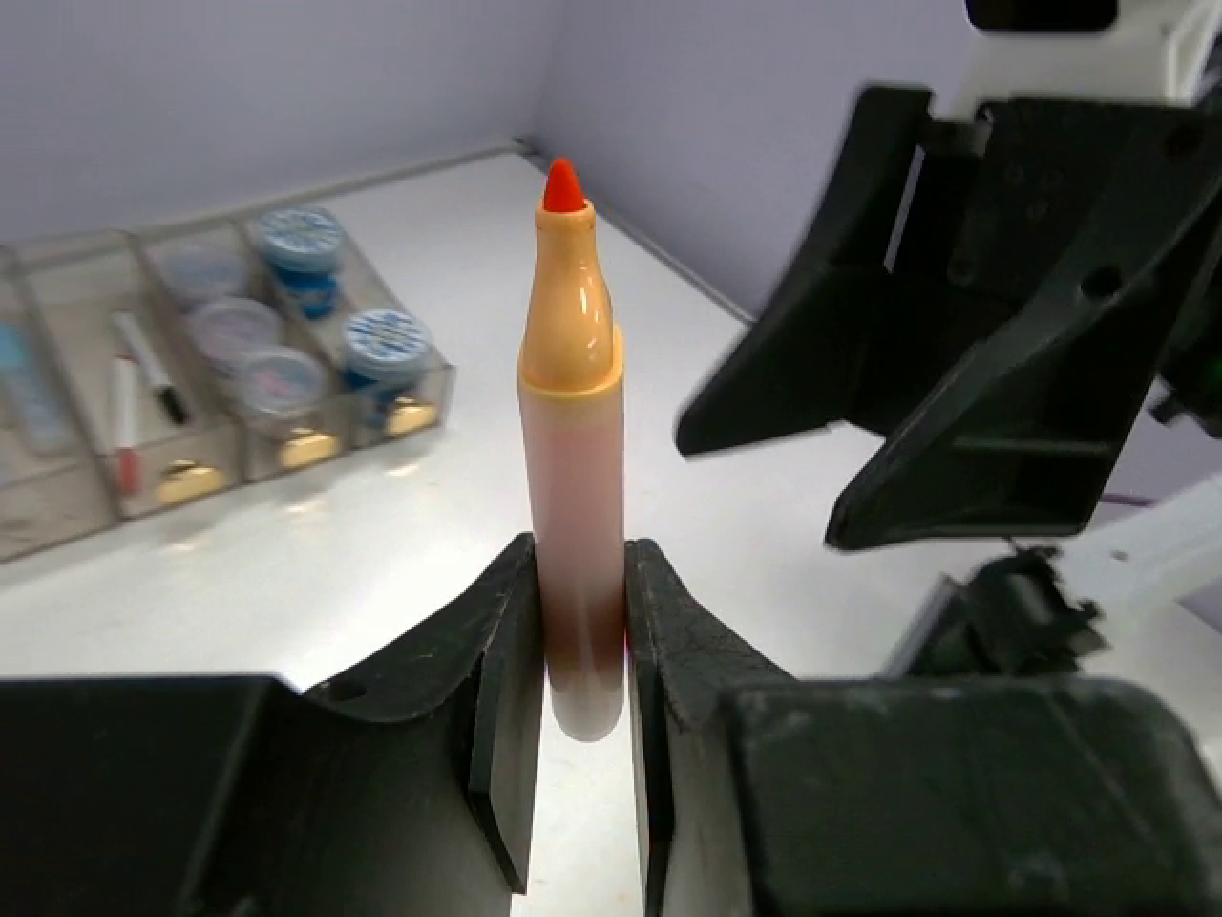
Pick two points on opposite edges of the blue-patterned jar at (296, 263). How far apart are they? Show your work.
Real span ≈ 5.4 cm
Edge pixels: (268, 263), (338, 263)
Apparent span = 338 - 268 = 70 px
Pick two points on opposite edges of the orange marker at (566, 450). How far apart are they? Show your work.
Real span ≈ 1.4 cm
Edge pixels: (526, 450), (621, 450)
Apparent span = 621 - 526 = 95 px
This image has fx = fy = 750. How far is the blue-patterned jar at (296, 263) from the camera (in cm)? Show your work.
Distance = focal length × real span / apparent span = 750 × 5.4 / 70 = 57.9 cm
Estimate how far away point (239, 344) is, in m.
0.548
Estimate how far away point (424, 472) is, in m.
0.581
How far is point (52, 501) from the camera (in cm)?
43.3
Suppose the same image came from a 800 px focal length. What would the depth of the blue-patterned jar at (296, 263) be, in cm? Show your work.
Distance = focal length × real span / apparent span = 800 × 5.4 / 70 = 61.7 cm
